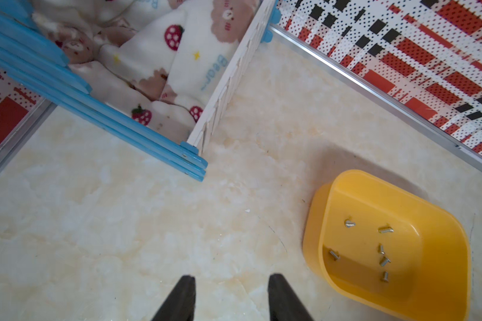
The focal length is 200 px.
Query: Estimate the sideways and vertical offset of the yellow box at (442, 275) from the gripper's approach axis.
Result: Right: 34.3 centimetres, then down: 19.5 centimetres
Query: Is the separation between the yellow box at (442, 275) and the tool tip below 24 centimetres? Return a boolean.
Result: False
